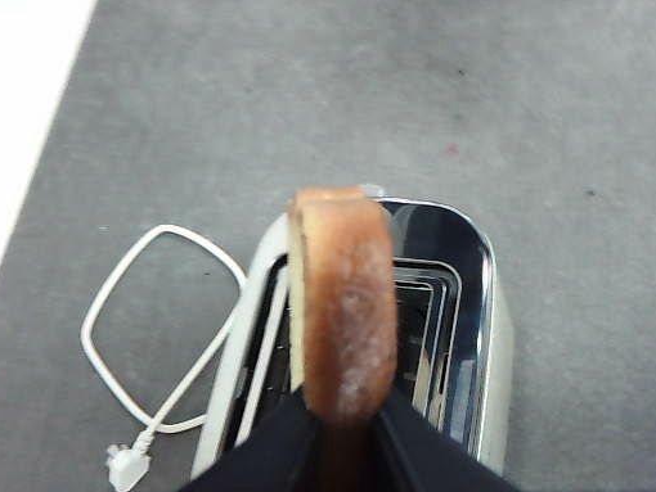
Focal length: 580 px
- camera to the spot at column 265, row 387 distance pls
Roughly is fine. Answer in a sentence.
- It's roughly 0.35 m from the lens.
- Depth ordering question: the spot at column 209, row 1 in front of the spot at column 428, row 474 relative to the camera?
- no
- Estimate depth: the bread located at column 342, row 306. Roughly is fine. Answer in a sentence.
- It's 0.10 m away.
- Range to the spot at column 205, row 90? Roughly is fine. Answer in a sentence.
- Its depth is about 0.71 m.
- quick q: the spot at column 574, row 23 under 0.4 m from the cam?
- no
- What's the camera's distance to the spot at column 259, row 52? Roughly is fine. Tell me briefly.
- Depth: 0.70 m.
